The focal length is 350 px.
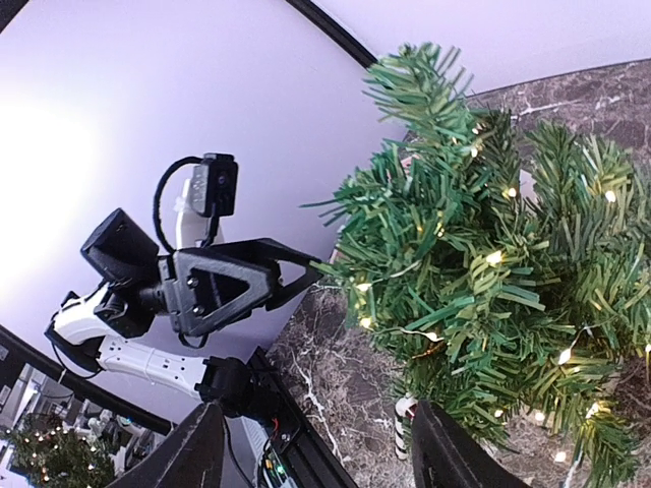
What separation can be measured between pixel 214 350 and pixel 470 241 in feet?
2.327

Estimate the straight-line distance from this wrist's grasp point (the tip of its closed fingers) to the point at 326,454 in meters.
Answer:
0.406

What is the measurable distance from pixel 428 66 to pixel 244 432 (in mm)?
675

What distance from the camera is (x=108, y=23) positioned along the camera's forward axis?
1.808 ft

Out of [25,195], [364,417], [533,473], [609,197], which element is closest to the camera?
[609,197]

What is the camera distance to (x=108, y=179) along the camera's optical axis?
1.983 ft

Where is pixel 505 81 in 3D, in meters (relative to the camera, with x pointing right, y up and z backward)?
(0.383, 0.331, -0.585)

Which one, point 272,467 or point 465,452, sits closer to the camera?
point 465,452

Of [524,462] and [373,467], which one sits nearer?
[524,462]

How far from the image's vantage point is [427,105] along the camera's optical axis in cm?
12.9

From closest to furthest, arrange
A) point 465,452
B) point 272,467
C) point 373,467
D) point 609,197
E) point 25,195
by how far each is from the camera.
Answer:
point 465,452 → point 609,197 → point 373,467 → point 272,467 → point 25,195

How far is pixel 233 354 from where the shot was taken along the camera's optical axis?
2.457 feet

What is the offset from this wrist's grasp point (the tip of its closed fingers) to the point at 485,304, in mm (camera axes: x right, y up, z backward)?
(57, 32, -14)

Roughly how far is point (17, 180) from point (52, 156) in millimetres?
94

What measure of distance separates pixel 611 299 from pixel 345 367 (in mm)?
441

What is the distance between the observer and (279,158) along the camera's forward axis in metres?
0.744

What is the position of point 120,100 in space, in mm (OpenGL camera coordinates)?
(-401, 295, -593)

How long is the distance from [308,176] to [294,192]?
0.051 metres

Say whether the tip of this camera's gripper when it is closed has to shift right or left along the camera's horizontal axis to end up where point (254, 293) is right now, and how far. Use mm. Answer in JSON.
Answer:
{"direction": "left", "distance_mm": 40}

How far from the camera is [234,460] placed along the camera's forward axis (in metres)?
0.570

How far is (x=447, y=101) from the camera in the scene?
127 millimetres

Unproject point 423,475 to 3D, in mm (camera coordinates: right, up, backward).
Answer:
(32, -68, -84)

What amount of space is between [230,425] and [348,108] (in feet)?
2.533

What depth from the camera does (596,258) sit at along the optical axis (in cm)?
11.6

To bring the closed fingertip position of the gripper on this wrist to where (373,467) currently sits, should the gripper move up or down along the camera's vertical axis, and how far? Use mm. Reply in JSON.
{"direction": "down", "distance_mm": 213}

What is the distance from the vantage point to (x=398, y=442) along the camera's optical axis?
1.155 ft

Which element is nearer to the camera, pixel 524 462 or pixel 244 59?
pixel 524 462
